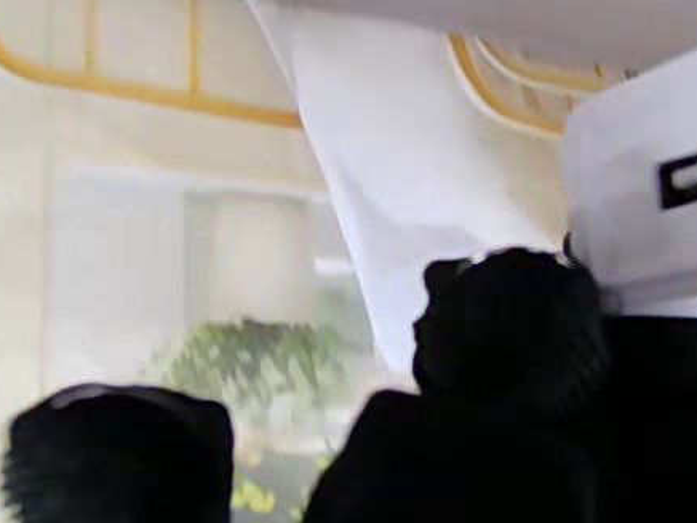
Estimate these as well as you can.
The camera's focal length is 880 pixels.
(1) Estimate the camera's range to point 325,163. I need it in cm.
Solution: 51.5 cm
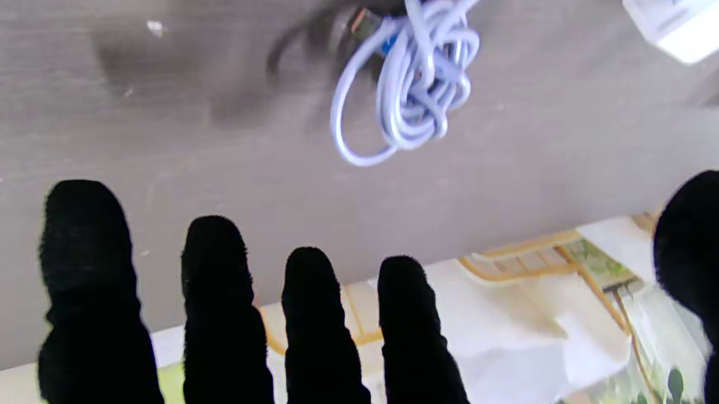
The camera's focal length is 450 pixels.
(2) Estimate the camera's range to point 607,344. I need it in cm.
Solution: 64.9 cm
